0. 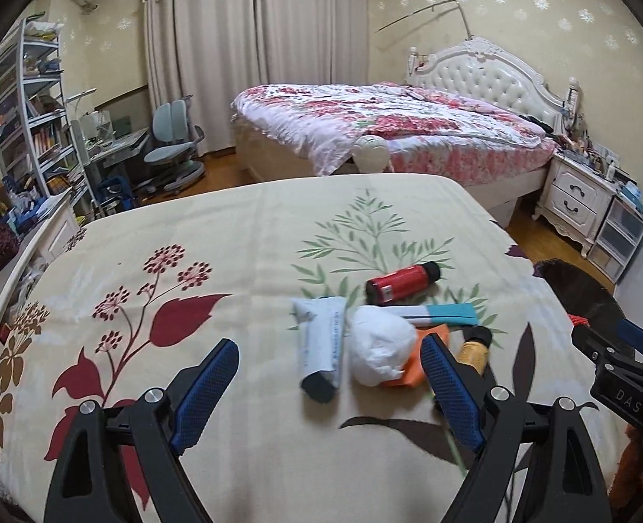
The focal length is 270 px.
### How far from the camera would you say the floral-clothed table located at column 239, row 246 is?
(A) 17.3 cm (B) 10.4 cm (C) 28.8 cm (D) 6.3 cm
C

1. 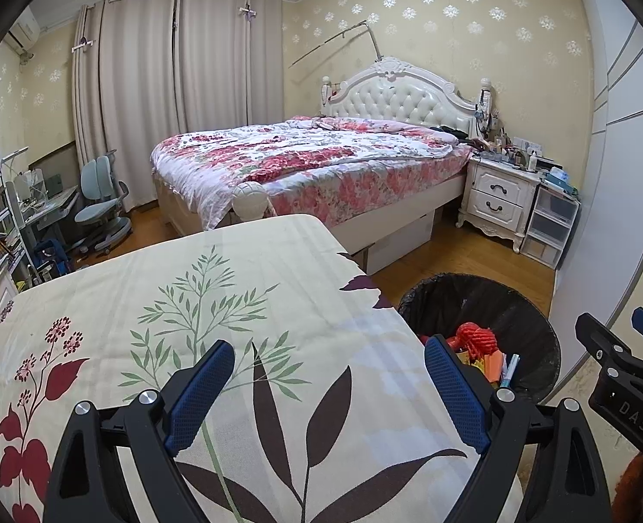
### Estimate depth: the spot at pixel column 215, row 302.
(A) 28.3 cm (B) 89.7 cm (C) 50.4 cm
A

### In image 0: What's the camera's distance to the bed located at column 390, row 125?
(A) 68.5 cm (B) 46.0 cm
A

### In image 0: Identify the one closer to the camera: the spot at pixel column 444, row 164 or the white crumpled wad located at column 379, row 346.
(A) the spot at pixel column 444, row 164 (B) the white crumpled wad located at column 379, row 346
B

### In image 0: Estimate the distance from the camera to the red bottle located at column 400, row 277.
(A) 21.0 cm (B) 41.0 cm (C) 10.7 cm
A

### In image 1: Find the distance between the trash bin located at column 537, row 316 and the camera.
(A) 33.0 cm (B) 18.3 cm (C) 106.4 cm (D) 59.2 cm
A

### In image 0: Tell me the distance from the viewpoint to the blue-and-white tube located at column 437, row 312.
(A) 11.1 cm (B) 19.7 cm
B

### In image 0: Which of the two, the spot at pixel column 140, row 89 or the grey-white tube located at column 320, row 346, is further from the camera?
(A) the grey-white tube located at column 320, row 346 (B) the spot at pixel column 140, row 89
B

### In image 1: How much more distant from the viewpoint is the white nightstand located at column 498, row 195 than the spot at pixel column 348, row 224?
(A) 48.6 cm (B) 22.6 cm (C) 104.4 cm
A

